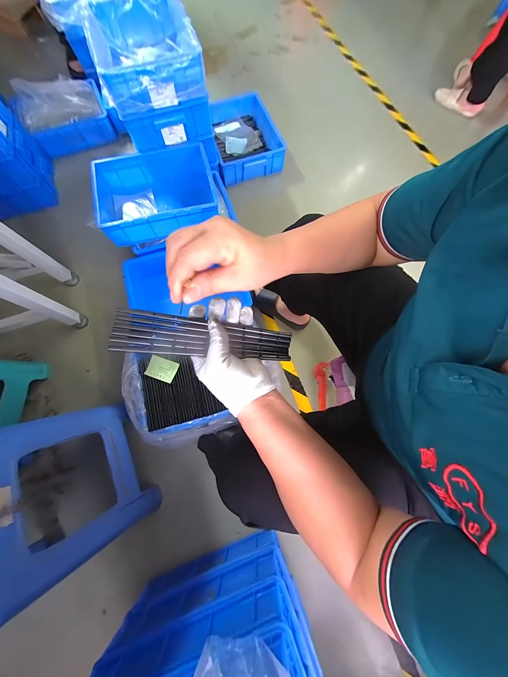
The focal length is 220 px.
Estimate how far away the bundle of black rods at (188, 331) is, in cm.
28.1
